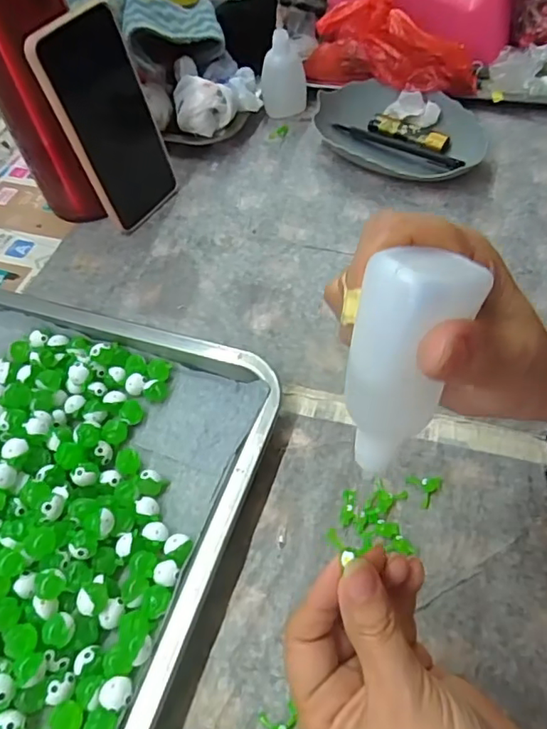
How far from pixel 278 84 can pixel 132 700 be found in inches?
20.38

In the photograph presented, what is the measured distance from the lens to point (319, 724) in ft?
0.71

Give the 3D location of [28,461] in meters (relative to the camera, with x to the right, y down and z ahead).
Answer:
(-0.145, 0.057, 0.339)

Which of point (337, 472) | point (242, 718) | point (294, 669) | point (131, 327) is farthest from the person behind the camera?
point (131, 327)

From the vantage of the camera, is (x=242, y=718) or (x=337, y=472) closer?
(x=242, y=718)

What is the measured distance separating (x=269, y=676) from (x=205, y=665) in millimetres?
34

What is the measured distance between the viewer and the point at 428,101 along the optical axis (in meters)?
0.50

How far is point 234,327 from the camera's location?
1.355 feet

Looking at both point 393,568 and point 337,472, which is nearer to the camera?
point 393,568

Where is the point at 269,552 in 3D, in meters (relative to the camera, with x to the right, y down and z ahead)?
(-0.001, 0.107, 0.322)

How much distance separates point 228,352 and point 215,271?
9.9 centimetres

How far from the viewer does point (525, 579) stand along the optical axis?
0.977ft

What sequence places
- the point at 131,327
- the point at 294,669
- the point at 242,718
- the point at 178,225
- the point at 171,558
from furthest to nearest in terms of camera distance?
the point at 178,225
the point at 131,327
the point at 171,558
the point at 242,718
the point at 294,669

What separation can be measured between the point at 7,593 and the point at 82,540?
0.142 ft

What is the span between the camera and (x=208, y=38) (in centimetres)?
49.8

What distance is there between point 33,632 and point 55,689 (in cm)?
2.9

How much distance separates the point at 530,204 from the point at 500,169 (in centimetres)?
5.5

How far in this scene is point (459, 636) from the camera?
0.29m

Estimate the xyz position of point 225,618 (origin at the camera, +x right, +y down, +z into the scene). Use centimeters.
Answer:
(-2.5, 13.6, 30.4)

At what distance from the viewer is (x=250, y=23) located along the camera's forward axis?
51.2 centimetres

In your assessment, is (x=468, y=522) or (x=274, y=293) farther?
(x=274, y=293)

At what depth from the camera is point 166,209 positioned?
0.50 m

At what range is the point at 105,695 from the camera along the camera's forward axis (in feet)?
0.90
